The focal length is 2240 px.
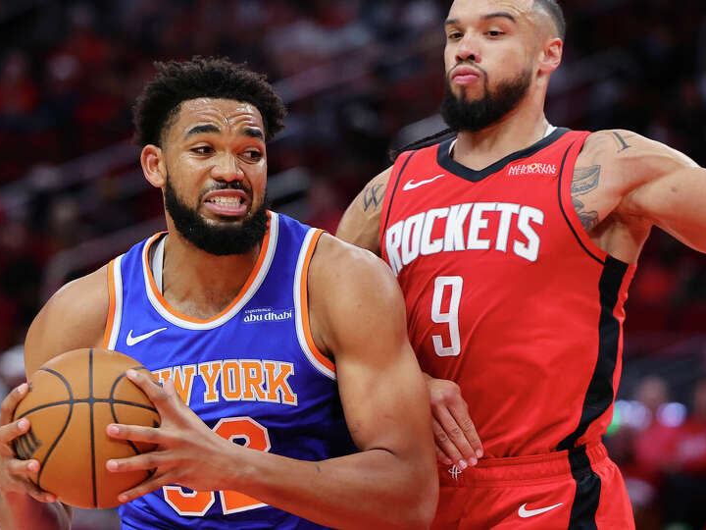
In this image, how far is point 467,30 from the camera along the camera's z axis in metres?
7.96

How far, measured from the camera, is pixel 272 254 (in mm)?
7339

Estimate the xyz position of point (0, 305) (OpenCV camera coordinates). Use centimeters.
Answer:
(-337, 39, 2143)

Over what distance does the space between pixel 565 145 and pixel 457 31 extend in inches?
23.9

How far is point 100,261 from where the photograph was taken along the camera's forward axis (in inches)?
868

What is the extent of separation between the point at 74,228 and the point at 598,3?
398 inches

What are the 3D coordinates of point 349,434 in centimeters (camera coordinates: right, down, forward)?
(-1, 54, 713)

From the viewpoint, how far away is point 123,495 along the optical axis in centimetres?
582

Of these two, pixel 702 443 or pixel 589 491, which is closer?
pixel 589 491

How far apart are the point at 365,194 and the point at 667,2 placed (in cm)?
1992

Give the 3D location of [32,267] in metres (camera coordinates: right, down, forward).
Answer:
(-3.06, 0.02, 21.47)

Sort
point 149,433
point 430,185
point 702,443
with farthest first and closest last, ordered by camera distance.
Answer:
point 702,443 > point 430,185 > point 149,433

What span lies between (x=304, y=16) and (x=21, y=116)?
5620mm

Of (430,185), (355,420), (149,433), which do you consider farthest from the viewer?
(430,185)

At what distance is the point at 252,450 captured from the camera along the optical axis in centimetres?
610

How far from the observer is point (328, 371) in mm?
6931

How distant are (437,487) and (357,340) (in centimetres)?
51

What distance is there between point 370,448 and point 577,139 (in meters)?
1.78

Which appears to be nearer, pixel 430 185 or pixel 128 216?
pixel 430 185

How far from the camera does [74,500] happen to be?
19.4 ft

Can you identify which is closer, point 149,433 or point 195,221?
point 149,433

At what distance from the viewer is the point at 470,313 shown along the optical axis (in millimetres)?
7566

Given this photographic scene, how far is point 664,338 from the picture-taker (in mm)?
20252
